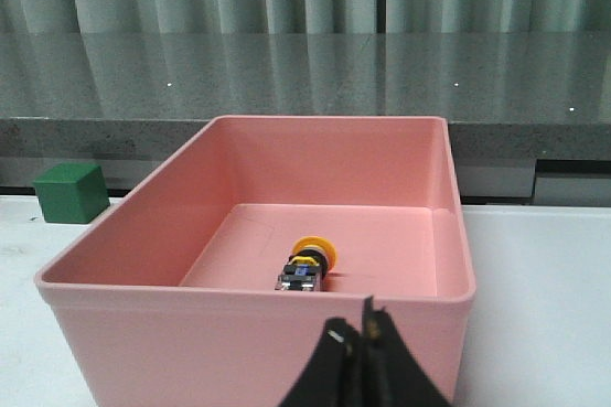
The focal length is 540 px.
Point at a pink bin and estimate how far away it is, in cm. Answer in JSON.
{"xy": [330, 125], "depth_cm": 55.6}
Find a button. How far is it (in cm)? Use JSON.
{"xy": [307, 264], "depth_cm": 42.0}
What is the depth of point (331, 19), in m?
1.154
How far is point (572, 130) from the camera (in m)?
0.548
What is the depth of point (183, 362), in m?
0.311
